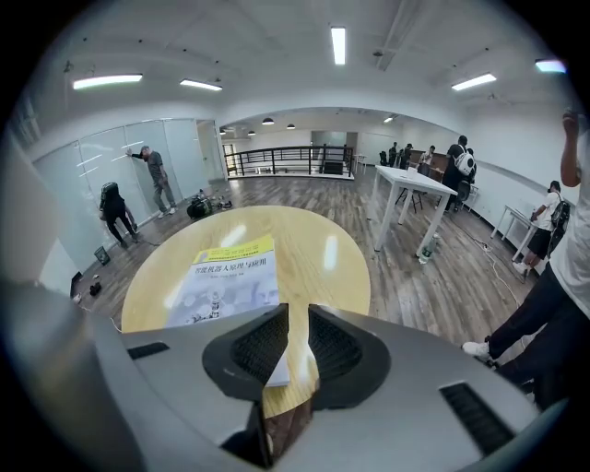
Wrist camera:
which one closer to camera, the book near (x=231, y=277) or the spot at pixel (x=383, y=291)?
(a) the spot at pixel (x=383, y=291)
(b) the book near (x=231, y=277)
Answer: b
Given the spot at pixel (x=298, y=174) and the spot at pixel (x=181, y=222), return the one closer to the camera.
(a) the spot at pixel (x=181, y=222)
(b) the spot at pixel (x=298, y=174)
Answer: a
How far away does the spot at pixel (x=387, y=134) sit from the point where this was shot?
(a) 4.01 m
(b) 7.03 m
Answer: a
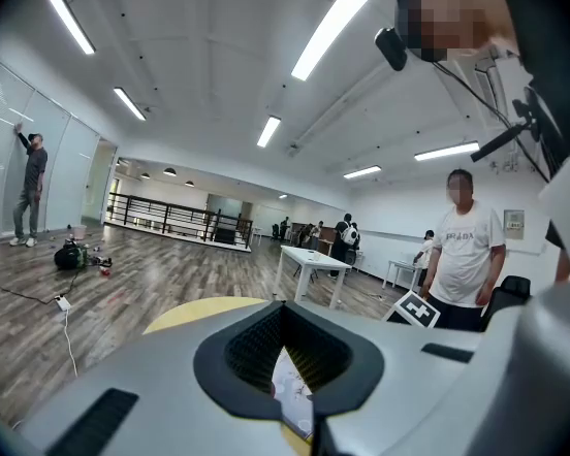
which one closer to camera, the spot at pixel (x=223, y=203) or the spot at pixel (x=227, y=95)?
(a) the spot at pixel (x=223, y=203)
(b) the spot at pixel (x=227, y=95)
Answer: b
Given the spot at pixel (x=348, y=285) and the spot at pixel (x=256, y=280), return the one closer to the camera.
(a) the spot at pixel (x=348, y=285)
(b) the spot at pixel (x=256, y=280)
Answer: b
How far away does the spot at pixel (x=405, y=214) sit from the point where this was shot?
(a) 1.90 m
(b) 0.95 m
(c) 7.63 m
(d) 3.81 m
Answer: d
